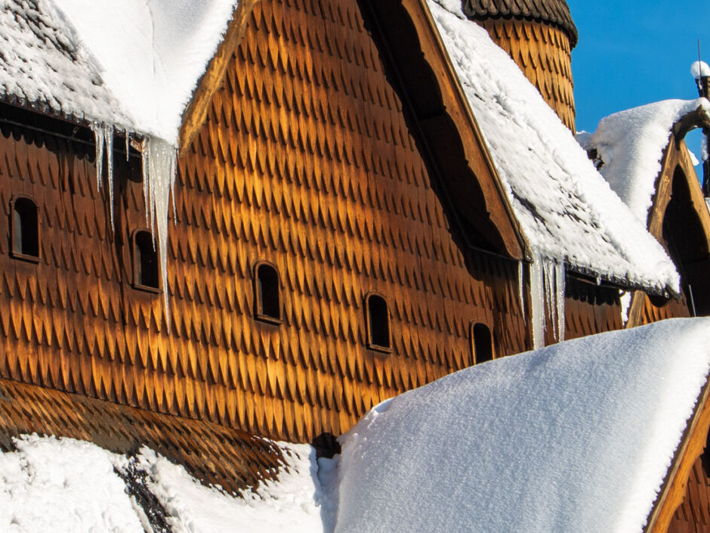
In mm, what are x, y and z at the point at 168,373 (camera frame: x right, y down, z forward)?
(-1485, 854, 17953)

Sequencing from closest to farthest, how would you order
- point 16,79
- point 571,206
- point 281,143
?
1. point 16,79
2. point 281,143
3. point 571,206

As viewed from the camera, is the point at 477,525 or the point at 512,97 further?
the point at 512,97

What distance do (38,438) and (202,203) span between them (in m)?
3.25

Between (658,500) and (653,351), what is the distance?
1.36 metres

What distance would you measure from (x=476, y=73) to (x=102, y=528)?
9978 millimetres

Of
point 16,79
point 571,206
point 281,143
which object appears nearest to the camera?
point 16,79

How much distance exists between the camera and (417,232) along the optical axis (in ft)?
68.2

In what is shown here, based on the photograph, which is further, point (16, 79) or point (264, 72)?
point (264, 72)

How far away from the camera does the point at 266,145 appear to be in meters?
19.4

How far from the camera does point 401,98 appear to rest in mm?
20953

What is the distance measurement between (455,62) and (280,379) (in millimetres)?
5192

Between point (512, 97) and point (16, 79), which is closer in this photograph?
point (16, 79)

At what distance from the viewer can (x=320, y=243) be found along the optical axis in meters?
19.8

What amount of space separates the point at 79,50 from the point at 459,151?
4.54 meters

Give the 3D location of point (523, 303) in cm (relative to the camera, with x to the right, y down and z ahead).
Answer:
(161, 35, 2191)

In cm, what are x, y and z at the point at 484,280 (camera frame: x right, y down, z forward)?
(121, 13, 2149)

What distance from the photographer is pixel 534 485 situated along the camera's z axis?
17164 millimetres

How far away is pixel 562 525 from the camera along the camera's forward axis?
1662cm

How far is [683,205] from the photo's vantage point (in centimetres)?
2710

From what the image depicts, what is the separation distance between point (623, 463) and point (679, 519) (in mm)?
839

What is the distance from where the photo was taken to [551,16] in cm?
2853

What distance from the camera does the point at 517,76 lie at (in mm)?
26141
